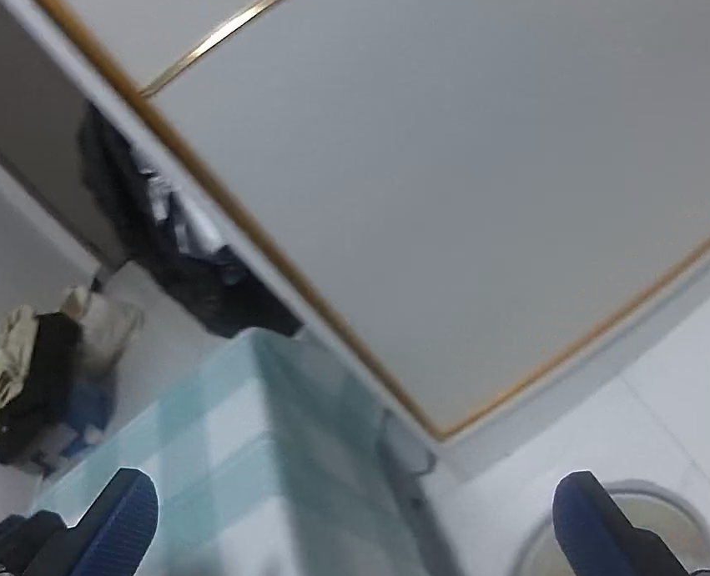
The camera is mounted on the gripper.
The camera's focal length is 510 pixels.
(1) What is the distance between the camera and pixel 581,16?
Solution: The z-distance from the camera to pixel 581,16 is 16.3 inches.
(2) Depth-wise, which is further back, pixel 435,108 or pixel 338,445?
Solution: Between pixel 435,108 and pixel 338,445, the more distant from the lens is pixel 338,445.
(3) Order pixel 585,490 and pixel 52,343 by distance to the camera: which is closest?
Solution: Looking at pixel 585,490 and pixel 52,343, what sits nearer the lens is pixel 585,490.
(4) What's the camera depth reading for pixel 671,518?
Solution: By my estimate, pixel 671,518 is 14.6 inches from the camera.
